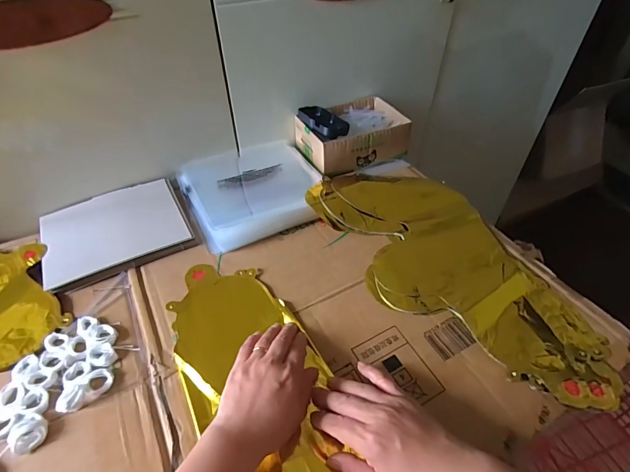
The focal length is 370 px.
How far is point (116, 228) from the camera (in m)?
0.549
